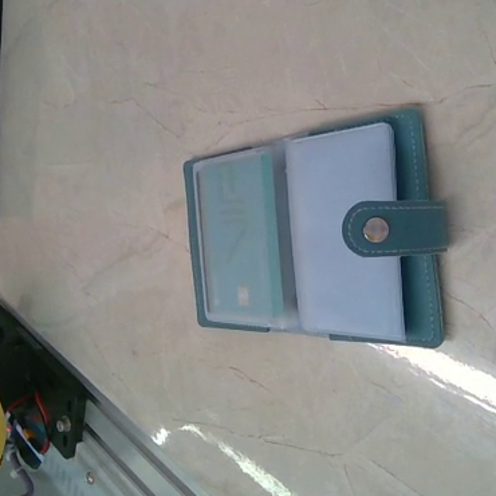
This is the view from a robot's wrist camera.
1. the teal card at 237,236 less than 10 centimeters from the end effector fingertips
No.
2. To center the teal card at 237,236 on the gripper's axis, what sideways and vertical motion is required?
Left 1.2 centimeters; down 7.3 centimeters.
